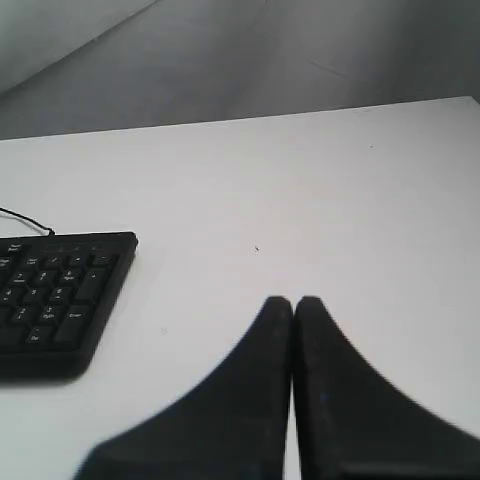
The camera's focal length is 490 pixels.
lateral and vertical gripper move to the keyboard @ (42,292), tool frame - Left: 177 mm / down: 102 mm
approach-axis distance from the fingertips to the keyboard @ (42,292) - 222 mm
